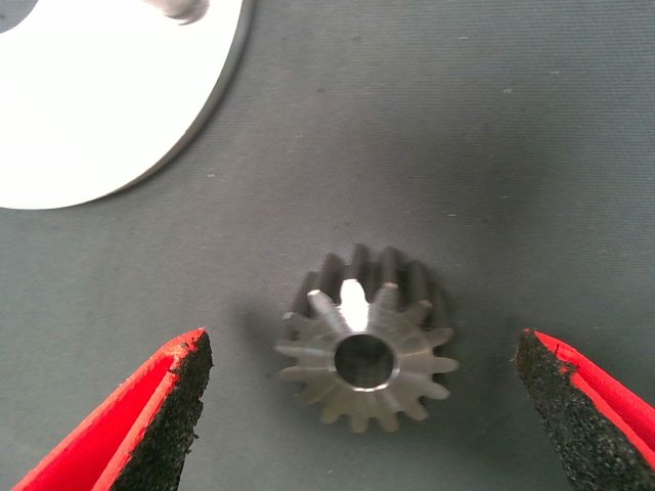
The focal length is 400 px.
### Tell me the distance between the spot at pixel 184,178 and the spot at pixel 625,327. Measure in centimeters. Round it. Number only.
13

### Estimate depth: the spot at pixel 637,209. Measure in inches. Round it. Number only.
4

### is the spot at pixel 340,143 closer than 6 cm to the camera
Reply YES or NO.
NO

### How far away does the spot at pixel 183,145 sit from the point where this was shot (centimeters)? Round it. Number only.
11

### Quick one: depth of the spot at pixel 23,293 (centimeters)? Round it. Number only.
13

